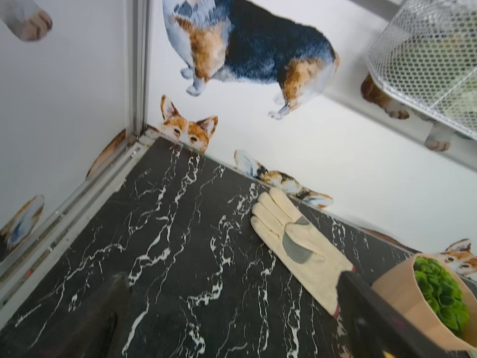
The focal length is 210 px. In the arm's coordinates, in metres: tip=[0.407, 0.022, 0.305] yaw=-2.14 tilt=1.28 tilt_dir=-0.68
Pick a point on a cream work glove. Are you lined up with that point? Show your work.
Cream work glove: at (315, 261)
Where the gripper would land if lowered vertically: (160, 356)
Gap right in the picture ~ 0.283 m
Gap up in the picture ~ 0.149 m
Picture right, in the arm's axes = (cos(yaw), sin(yaw)) = (cos(-2.14), sin(-2.14)) = (-0.539, -0.842)
Picture up, in the arm's axes = (-sin(yaw), cos(yaw)) = (0.842, -0.539)
Move = gap right * picture right + gap up * picture up = 0.283 * (-0.539, -0.842) + 0.149 * (0.842, -0.539) = (-0.027, -0.319) m
Target = tip + move = (0.407, 0.022) + (-0.027, -0.319) = (0.380, -0.297) m
Length of the move = sqrt((-0.027)**2 + (-0.319)**2) = 0.320 m
Lined up (within 0.02 m)? 0.320 >= 0.02, so no
